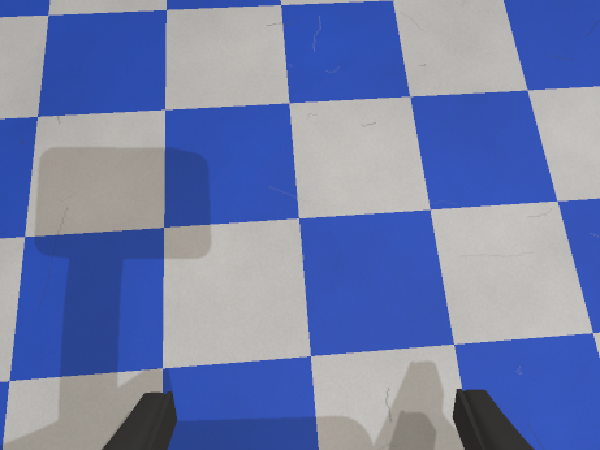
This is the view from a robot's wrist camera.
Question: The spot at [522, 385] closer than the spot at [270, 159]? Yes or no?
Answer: yes

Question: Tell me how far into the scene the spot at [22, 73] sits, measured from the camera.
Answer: It's 178 millimetres away.

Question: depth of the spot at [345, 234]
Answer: Around 160 millimetres.

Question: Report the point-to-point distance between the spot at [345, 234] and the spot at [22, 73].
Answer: 140 millimetres or so.

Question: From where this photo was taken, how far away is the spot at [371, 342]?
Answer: The depth is 148 millimetres.

